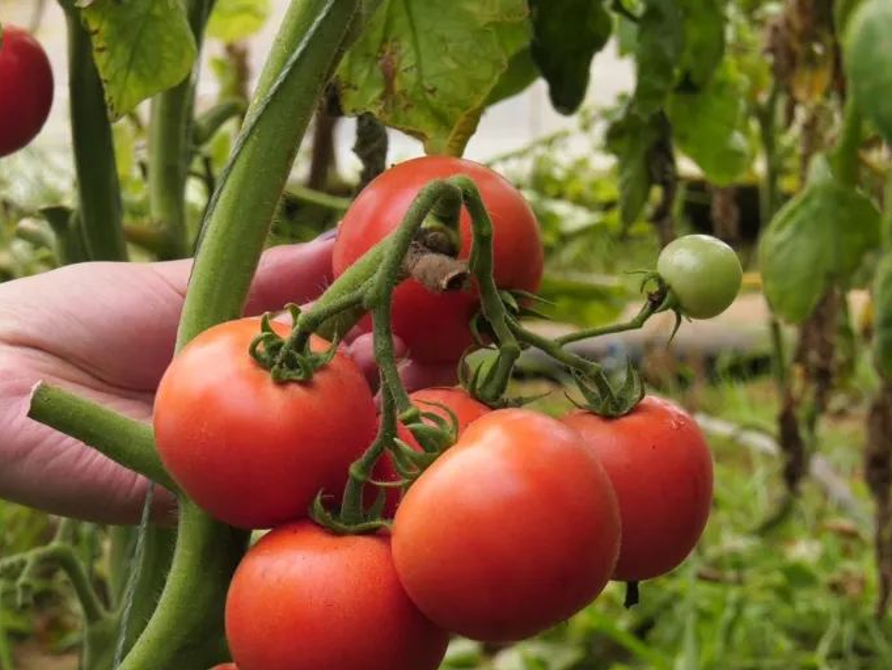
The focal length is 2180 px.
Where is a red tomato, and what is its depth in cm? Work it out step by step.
Location: (507, 529)
Edges: (428, 616), (584, 443)
Size in the image = √((584 - 428)² + (616 - 443)²) = 233 px
True size ≈ 6.5 cm
Depth = focal length · true size / size in the image = 2180 · 6.5 / 233 = 60.8 cm
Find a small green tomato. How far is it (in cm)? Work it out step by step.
Location: (700, 273)
Edges: (673, 241), (728, 306)
Size in the image = √((728 - 673)² + (306 - 241)²) = 85 px
True size ≈ 2.6 cm
Depth = focal length · true size / size in the image = 2180 · 2.6 / 85 = 66.7 cm
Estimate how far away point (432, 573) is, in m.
0.606
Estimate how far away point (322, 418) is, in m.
0.631
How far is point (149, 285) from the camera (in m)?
0.955
